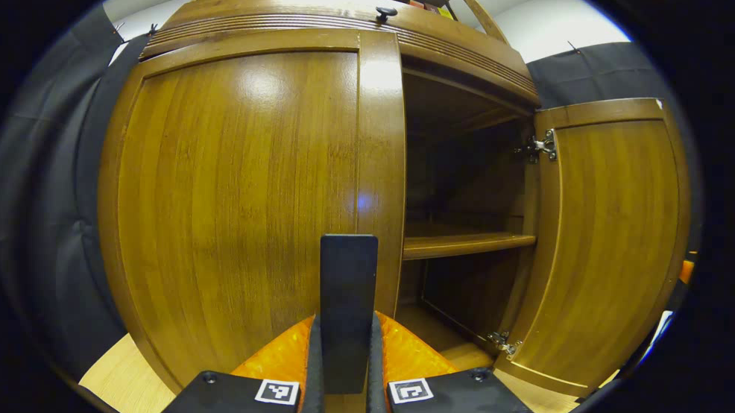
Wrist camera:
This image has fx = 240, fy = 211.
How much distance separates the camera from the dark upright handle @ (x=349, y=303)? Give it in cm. ~12.9 cm
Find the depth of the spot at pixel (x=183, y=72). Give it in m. ~0.136 m
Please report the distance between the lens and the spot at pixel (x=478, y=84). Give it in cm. ~25.8 cm
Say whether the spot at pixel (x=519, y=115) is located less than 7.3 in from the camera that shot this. no
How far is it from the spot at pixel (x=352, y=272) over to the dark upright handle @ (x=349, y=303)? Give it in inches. ~0.8 in
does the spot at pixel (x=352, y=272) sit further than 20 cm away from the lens no
